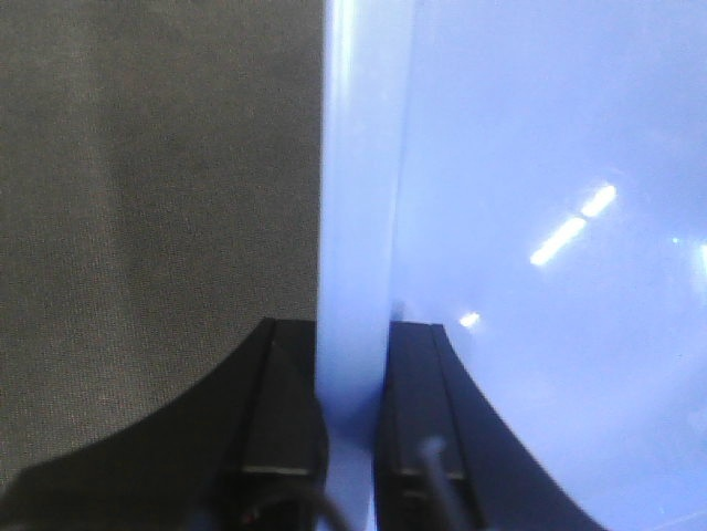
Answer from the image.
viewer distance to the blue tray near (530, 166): 157 millimetres.
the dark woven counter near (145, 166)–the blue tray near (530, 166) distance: 288 millimetres.
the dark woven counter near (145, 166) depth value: 374 millimetres.
